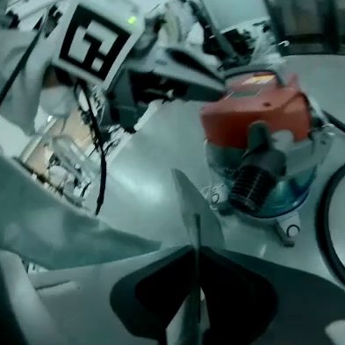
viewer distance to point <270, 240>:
36 centimetres
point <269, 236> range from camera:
37 centimetres
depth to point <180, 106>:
196 centimetres
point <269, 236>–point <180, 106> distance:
206 centimetres
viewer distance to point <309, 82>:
66 centimetres
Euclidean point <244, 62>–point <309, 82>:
124 centimetres
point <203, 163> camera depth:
85 centimetres
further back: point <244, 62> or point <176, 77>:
point <244, 62>
